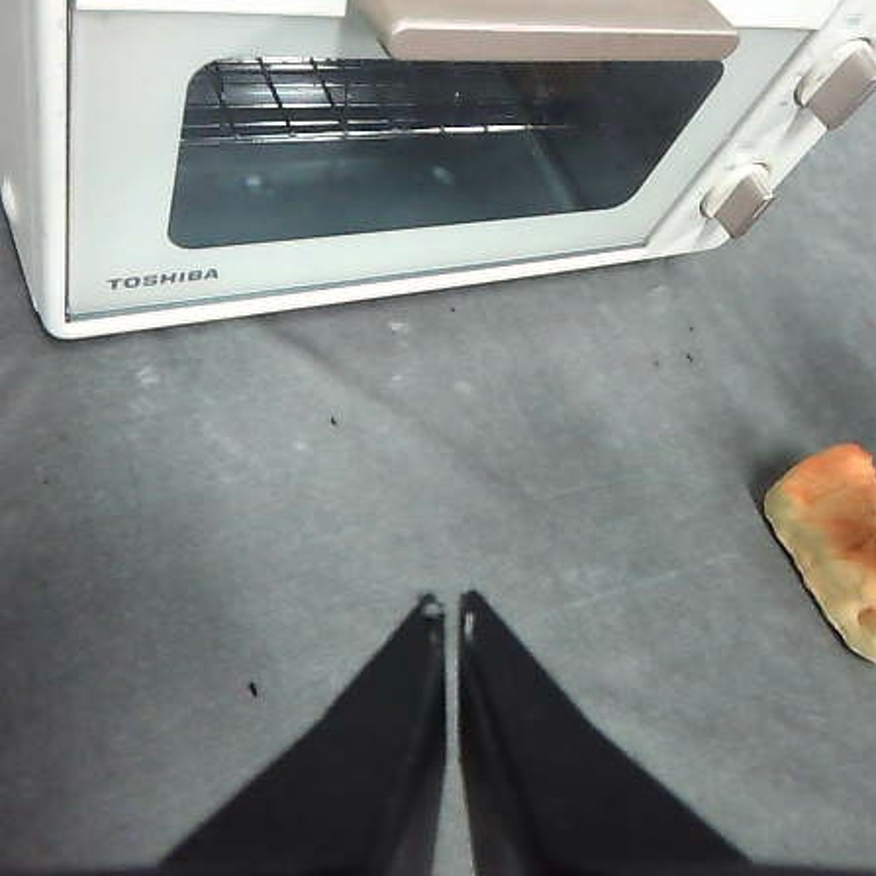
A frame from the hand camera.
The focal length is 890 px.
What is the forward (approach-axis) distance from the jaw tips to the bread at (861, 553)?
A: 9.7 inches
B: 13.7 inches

A

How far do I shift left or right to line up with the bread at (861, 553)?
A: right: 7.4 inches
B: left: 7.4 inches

A

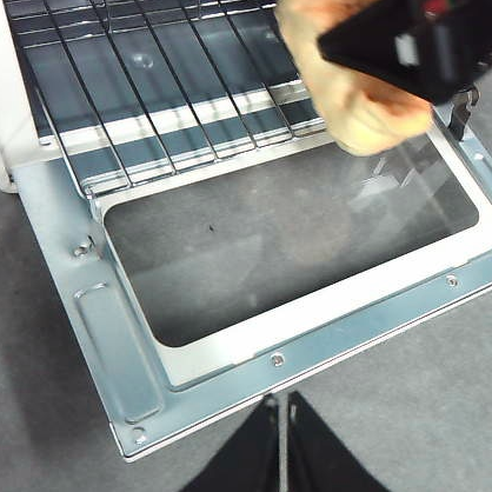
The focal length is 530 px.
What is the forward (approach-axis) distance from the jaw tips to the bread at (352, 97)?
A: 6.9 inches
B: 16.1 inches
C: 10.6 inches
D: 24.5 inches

A

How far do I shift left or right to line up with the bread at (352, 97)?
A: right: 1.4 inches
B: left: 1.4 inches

A

